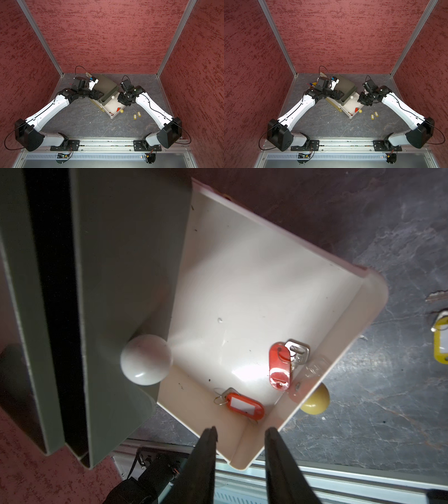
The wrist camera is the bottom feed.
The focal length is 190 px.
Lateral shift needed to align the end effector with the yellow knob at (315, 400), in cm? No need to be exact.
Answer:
Around 7 centimetres right.
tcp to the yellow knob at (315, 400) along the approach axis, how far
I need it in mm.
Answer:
70 millimetres along the approach axis.
